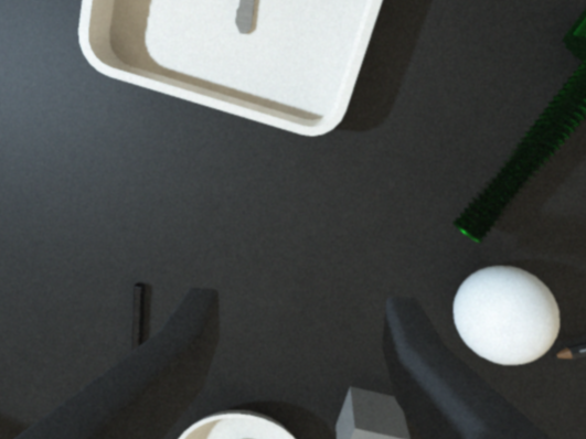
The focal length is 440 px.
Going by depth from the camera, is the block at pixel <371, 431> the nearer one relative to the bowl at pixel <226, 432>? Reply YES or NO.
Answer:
YES.
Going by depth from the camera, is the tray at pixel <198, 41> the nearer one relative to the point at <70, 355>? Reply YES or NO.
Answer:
YES.
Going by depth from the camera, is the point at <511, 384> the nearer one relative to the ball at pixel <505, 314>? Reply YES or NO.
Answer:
NO.
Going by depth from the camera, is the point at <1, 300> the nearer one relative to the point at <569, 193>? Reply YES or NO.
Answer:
NO.
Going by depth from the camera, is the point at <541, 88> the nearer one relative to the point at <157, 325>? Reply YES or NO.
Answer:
YES.
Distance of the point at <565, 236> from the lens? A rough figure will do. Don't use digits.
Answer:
Twenty-eight centimetres.
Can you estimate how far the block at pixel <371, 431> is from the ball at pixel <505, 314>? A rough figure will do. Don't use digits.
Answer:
Twelve centimetres.
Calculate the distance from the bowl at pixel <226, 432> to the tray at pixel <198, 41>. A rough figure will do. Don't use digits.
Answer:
Twenty-seven centimetres.
